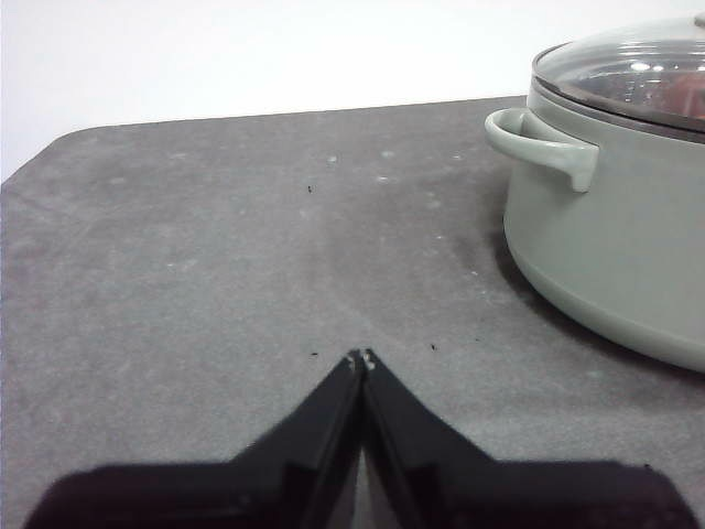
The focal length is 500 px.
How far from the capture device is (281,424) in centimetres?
9.1

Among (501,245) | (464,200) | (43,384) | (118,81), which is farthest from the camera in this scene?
(118,81)

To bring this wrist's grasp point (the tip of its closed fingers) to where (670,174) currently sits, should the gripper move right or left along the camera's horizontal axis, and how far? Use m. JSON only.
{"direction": "right", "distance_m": 0.138}

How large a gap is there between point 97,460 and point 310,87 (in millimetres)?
597

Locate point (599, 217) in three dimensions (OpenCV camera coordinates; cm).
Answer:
(12.2, -2.4, 25.7)

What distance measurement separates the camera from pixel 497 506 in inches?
2.05

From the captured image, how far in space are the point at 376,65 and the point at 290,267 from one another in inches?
17.61

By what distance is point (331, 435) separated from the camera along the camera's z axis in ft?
0.283

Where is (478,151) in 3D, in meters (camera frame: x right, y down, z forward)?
(0.136, -0.131, 0.578)

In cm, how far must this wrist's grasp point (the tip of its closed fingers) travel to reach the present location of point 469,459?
5.7

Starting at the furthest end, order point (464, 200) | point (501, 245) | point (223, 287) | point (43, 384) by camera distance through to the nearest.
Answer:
point (464, 200) > point (501, 245) > point (223, 287) > point (43, 384)

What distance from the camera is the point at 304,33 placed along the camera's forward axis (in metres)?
0.688

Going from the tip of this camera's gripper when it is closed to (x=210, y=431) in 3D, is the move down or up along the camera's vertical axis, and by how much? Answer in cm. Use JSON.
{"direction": "down", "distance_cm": 6.0}

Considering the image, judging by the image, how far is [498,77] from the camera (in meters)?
0.755

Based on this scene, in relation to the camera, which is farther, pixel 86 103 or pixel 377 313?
pixel 86 103

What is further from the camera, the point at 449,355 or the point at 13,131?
the point at 13,131

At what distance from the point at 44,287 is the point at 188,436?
0.672 ft

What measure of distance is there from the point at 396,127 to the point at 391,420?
612mm

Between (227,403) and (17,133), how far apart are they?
2.116 ft

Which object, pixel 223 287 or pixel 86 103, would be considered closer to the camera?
pixel 223 287

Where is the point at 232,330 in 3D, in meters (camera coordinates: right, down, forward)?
(-0.084, 0.043, 0.329)

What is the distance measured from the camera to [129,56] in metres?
0.678

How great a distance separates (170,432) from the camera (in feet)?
0.859

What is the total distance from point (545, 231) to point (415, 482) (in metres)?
0.252

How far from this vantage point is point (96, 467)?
247 millimetres

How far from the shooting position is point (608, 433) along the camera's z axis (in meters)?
0.251

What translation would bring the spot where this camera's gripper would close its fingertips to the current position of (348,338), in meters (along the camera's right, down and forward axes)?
(-0.008, 0.020, 0.185)
